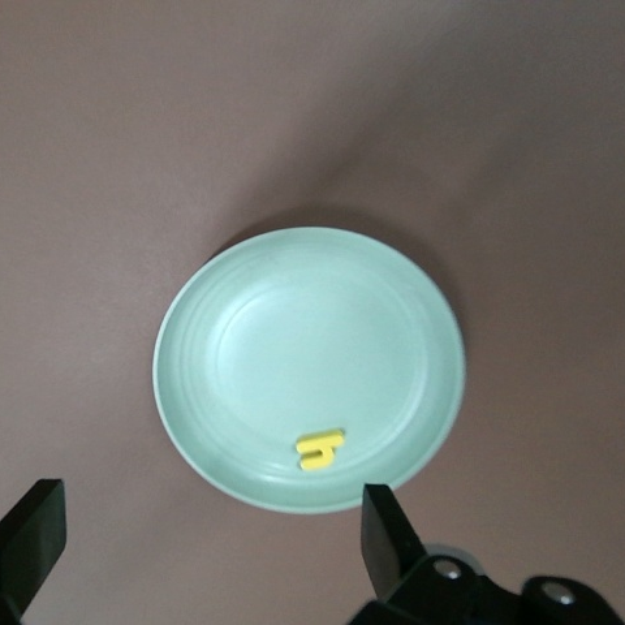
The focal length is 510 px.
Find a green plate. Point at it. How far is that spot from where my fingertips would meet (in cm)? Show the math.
Where the fingertips would meet: at (215, 508), depth ~ 16.4 cm
Green plate: at (311, 335), depth ~ 34.1 cm
Forward = object depth - fingertip depth = 34.1 - 16.4 = 17.7 cm
Right of the fingertips ~ 5.4 cm
Down from the fingertips ~ -5.1 cm
Distance = sqrt(forward**2 + right**2 + down**2) = sqrt(17.7**2 + 5.4**2 + (-5.1)**2) = 19.2 cm
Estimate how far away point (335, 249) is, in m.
0.313
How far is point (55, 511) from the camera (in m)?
0.143
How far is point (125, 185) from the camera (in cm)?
32.3
